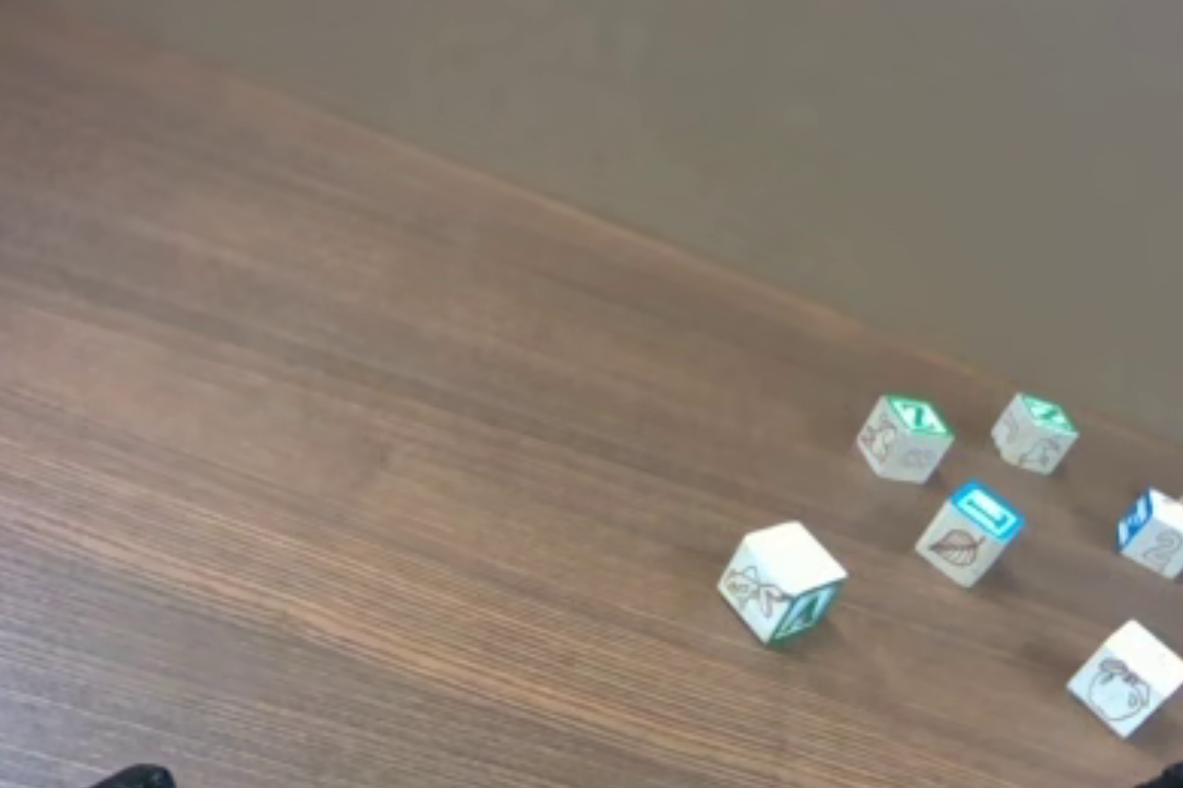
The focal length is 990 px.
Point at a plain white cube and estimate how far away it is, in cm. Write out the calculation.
Position in the image: (1135, 673)
Opposite edges: (1096, 712), (1162, 645)
Size in pixels = √((1162 − 1096)² + (712 − 645)²) = 94 px
Physical size ≈ 3.8 cm
Distance = focal length × physical size ÷ size in pixels = 990 × 3.8 ÷ 94 = 40.0 cm
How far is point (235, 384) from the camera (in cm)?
36.9
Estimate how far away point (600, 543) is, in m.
0.37
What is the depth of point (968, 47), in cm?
53.9
